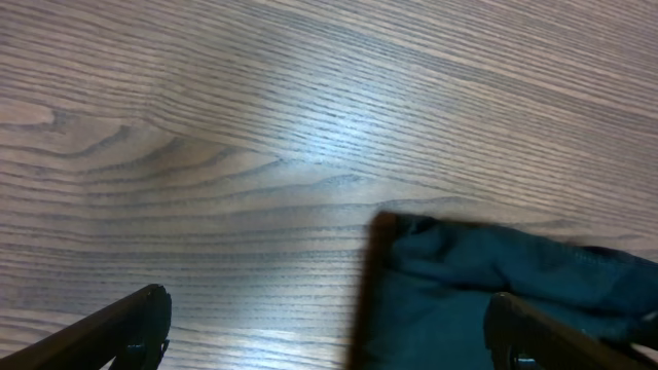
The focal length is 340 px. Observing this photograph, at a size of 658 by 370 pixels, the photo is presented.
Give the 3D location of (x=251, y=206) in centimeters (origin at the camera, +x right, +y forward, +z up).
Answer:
(-5.1, 21.8, -1.3)

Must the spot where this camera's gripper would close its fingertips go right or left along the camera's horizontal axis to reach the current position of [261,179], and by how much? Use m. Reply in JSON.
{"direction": "left", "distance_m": 0.044}

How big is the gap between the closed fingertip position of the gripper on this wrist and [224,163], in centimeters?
14.2

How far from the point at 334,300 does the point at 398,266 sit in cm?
5.2

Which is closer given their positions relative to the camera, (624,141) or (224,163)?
(224,163)

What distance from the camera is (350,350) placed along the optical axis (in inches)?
9.72

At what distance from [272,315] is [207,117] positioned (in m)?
0.139

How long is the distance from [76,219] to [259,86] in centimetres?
13.7

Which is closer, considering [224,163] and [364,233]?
[224,163]

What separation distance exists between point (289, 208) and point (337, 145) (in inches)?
2.08

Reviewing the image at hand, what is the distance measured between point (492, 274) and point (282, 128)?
0.621ft

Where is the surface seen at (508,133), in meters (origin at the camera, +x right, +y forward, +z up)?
(0.132, 0.247, 0.039)

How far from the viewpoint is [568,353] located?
0.064 meters

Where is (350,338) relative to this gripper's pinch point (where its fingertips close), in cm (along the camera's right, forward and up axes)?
(1.6, 15.0, -7.9)

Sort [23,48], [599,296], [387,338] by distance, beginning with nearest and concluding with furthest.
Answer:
[23,48] < [387,338] < [599,296]

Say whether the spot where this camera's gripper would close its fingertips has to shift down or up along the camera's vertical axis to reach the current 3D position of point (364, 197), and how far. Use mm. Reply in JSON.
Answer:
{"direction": "up", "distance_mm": 26}

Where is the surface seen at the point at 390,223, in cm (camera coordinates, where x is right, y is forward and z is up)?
(4.3, 23.9, -2.7)

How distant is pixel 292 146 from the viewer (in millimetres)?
218

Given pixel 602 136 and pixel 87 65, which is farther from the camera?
pixel 602 136

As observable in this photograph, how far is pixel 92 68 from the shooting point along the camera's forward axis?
190mm

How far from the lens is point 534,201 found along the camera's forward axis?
259mm

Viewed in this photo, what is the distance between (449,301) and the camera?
0.249 m

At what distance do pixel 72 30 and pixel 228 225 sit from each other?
0.142 metres

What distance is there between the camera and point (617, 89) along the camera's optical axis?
0.259m

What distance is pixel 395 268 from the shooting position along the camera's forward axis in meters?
0.239

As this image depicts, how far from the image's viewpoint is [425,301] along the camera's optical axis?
0.246 meters

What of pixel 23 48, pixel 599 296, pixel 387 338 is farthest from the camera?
pixel 599 296
